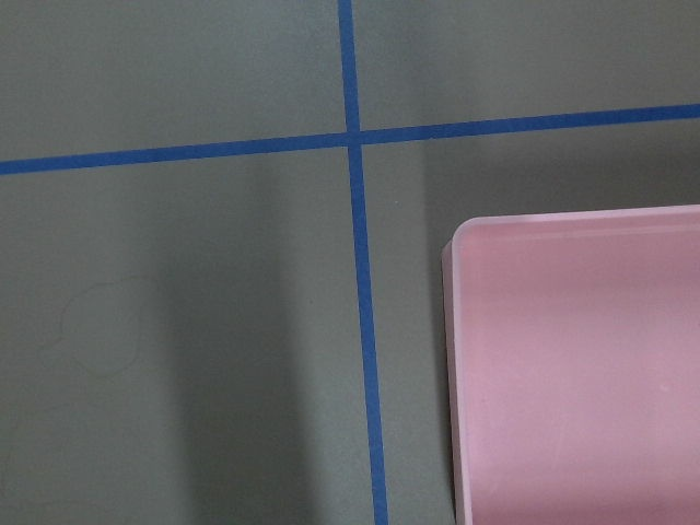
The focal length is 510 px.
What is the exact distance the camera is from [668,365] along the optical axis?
1.178 feet

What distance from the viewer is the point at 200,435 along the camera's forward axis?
14.78 inches

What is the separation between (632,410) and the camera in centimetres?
36.0

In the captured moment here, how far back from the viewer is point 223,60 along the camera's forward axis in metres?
0.371

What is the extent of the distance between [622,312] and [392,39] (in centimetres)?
25.6

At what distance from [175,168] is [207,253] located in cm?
6.6

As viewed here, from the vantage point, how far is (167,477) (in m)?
0.377

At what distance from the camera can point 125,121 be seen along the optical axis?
37.4 centimetres

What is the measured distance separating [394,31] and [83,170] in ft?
0.823

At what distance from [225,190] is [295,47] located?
4.59 inches

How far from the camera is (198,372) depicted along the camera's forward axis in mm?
375

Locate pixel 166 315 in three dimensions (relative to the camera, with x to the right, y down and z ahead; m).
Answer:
(-0.137, 0.041, 0.375)

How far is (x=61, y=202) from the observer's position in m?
0.377

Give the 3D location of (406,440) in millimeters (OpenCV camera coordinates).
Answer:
(40, 131, 370)

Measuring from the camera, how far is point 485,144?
0.366 m

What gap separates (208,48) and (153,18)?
0.154ft

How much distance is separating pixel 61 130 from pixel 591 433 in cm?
44.6

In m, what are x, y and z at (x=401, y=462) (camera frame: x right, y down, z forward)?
(0.037, 0.147, 0.371)
